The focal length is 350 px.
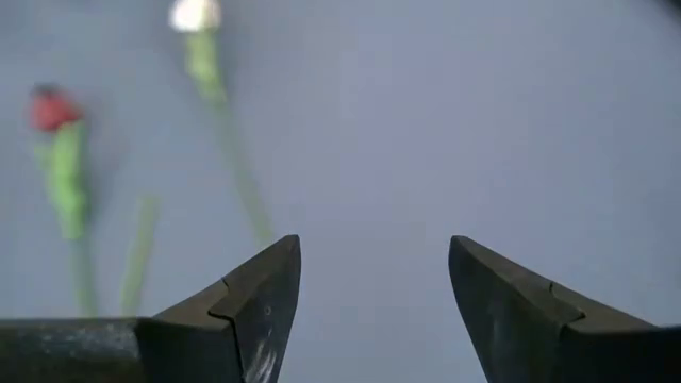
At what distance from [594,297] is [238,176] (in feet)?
0.96

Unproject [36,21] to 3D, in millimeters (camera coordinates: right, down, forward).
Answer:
(-384, -212, 423)

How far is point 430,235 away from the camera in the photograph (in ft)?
0.88

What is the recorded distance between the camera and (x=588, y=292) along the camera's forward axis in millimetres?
239

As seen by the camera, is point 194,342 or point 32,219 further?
point 32,219

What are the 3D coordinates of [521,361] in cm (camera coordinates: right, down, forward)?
(3.6, 3.4, 6.9)

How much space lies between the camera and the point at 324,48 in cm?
35.3

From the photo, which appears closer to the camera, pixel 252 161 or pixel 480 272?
pixel 480 272

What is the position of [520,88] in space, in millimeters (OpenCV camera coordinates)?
(158, -94, 307)

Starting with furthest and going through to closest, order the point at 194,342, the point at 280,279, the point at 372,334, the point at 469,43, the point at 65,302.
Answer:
the point at 469,43 > the point at 65,302 > the point at 372,334 > the point at 280,279 > the point at 194,342

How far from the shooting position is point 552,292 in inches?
2.72

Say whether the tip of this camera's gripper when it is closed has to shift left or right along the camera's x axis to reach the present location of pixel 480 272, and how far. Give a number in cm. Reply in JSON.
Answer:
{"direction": "right", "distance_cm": 2.3}

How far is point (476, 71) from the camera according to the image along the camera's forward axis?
1.049ft

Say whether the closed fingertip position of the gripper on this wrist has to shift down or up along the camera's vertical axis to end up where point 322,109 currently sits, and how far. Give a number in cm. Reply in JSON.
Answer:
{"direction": "up", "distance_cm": 9.7}

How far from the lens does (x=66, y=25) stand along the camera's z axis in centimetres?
41.5

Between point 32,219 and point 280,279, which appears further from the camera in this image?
point 32,219

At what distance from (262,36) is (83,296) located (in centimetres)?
29.8

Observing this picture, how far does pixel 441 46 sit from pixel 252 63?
19.2 centimetres

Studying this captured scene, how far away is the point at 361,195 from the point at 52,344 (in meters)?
0.26

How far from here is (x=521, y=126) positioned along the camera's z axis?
0.29 meters

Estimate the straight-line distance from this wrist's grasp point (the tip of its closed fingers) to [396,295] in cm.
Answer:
15.8

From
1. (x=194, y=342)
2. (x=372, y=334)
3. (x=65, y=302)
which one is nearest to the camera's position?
(x=194, y=342)

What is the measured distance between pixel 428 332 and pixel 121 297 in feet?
0.80

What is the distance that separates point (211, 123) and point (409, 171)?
19.6cm

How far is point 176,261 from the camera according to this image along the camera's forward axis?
0.931 ft

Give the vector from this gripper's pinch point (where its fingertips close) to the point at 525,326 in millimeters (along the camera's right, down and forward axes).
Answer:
(25, 8, -41)

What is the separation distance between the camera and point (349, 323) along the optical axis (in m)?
0.25
